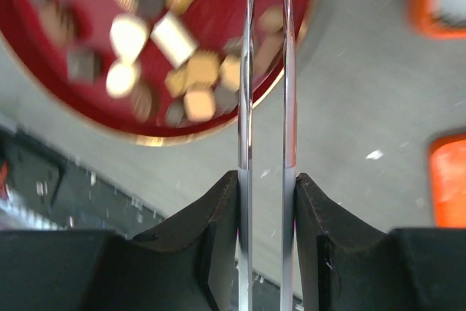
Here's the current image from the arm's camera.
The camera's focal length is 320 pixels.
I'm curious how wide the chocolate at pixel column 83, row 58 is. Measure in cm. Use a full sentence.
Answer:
In reality, the chocolate at pixel column 83, row 58 is 3.0 cm wide.
